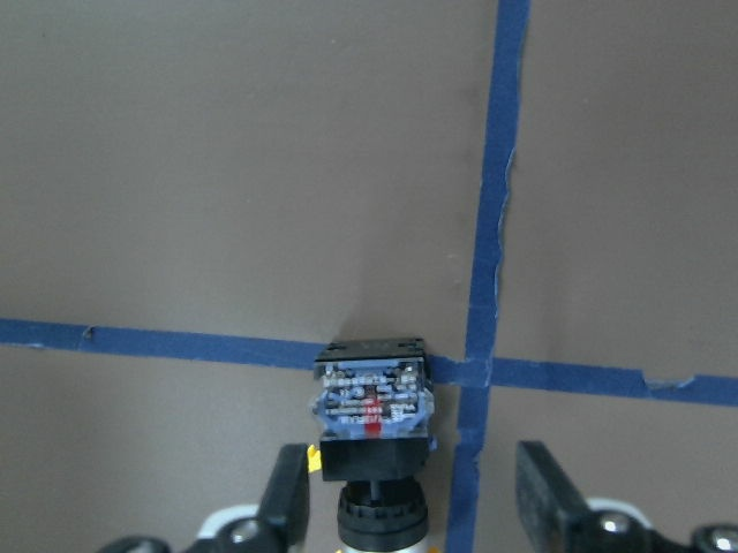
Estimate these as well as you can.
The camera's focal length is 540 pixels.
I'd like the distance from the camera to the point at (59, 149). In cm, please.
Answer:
18.6
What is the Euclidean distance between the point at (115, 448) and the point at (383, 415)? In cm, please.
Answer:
10.8
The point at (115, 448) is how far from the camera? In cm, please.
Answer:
19.8
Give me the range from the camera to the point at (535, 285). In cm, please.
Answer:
17.6
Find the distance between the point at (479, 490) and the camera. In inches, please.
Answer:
7.4
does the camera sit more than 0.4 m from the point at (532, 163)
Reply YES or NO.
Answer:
NO
